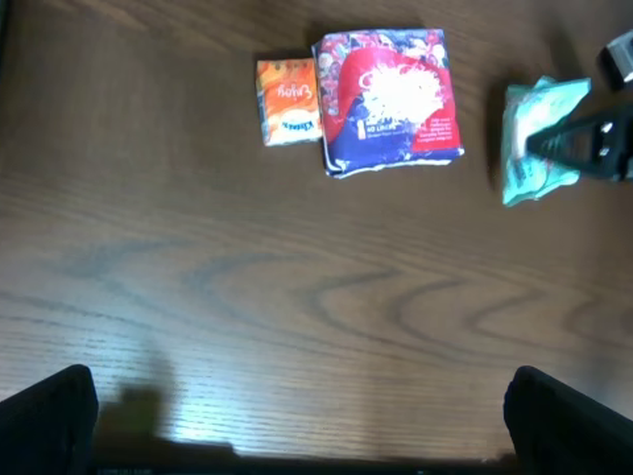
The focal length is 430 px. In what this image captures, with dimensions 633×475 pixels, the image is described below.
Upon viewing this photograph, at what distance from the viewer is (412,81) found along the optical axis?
39.5cm

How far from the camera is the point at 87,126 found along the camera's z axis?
1.217 ft

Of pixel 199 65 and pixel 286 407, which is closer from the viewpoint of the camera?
pixel 199 65

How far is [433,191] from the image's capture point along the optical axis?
472 mm

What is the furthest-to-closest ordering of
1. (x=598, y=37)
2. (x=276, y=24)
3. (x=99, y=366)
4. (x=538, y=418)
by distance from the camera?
(x=598, y=37) > (x=276, y=24) > (x=99, y=366) > (x=538, y=418)

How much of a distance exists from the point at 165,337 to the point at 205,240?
0.317ft

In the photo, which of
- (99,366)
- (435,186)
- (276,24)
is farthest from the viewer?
(435,186)

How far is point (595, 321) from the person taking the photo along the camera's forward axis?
54.1 centimetres

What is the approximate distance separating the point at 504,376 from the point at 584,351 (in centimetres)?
12.0

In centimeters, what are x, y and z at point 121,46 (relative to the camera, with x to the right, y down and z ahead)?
(-17.6, -17.2, 37.8)

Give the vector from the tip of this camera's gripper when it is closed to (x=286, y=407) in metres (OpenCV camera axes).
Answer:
(-0.025, 0.136, 0.332)

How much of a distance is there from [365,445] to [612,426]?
42.9 centimetres

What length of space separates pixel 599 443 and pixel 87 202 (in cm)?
39.8

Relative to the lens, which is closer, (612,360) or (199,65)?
(199,65)

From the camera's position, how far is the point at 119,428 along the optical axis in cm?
38.1

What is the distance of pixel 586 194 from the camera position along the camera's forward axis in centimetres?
53.4

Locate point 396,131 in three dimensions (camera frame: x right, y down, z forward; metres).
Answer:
(0.072, -0.097, 0.394)

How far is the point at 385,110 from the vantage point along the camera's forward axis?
0.389 metres

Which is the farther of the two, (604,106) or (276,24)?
(604,106)

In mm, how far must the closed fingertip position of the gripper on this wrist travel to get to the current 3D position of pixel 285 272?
331

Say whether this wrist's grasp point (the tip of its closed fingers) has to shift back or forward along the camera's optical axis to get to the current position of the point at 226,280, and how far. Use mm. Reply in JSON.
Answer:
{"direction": "forward", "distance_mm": 313}

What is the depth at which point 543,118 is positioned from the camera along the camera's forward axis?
0.436m

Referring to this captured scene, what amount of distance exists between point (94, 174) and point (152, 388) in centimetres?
20.2

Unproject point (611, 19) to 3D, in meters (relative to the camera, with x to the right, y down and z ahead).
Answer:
(0.366, -0.272, 0.543)

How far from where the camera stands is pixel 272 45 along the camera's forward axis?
0.418 metres

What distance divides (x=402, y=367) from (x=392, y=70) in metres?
0.301

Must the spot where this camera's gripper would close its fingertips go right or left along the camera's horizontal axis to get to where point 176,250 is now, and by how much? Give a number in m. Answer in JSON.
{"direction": "left", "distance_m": 0.126}
